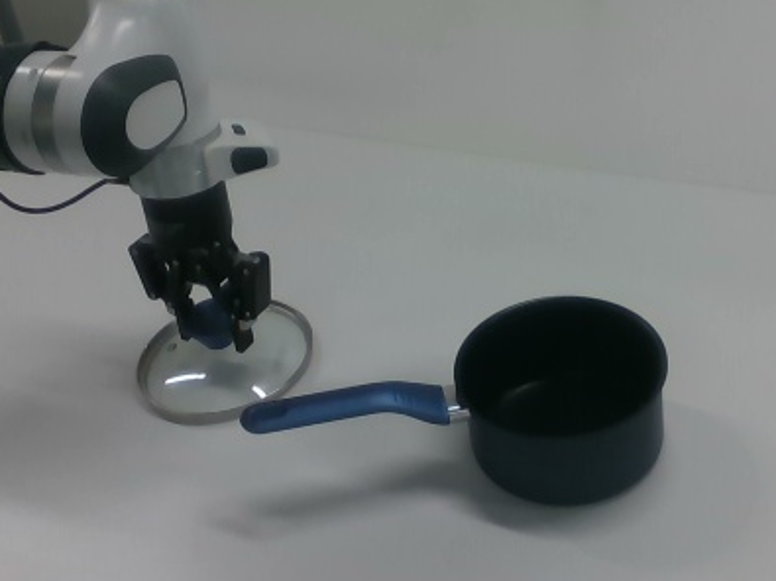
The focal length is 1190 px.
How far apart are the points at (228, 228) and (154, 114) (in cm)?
17.4
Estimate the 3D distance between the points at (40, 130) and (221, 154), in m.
0.167
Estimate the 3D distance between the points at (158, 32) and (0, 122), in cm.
13.9
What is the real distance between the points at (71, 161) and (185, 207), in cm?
14.1
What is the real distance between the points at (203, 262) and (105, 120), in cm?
22.0
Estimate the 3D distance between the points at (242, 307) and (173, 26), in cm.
27.1
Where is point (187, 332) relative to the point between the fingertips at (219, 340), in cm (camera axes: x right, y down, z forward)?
-3.1, -0.7, 0.4
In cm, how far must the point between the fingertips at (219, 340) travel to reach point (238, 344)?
3.6
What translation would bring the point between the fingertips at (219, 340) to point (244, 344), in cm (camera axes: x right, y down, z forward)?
2.8, 0.1, -2.6
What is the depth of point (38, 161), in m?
0.917
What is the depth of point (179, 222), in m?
1.028
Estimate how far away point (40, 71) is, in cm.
90.2
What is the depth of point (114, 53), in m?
0.907
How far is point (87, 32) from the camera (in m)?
0.920
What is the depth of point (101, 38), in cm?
91.3
